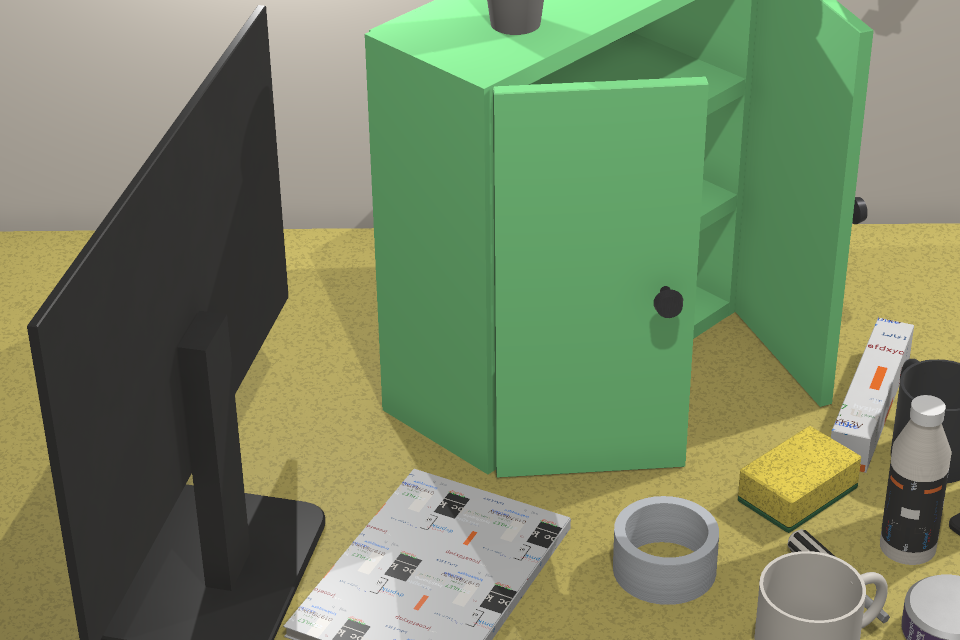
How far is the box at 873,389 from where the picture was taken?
Roughly 2.04 m.

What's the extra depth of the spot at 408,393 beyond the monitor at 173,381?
That's about 0.33 m.

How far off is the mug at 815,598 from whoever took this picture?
The depth is 1.80 m.

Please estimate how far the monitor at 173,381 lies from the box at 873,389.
Roughly 0.73 m in a straight line.

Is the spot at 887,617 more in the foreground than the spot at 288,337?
Yes.

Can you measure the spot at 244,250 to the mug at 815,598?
I get 0.60 m.

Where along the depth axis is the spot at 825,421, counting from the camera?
The spot at 825,421 sits about 2.07 m away.

